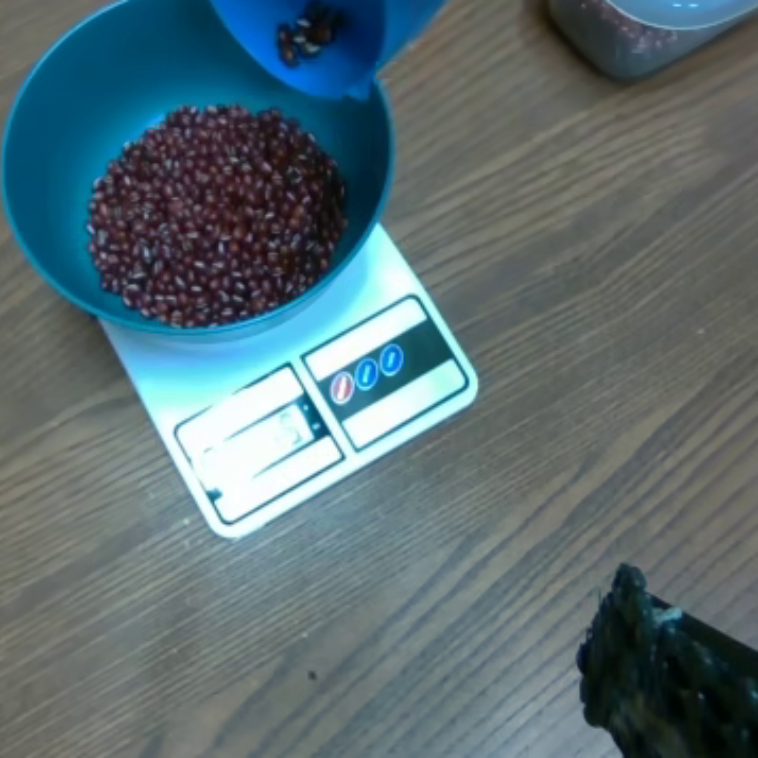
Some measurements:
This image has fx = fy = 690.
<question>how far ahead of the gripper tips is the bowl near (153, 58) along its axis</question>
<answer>11.8 inches</answer>
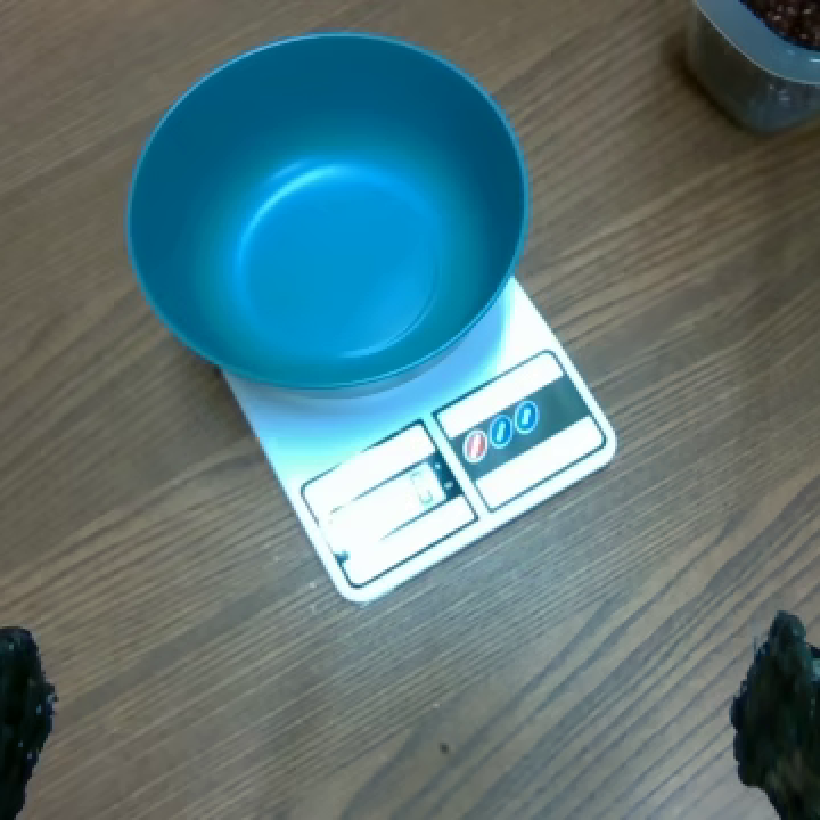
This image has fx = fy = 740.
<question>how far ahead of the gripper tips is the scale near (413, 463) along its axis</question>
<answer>9.3 inches</answer>
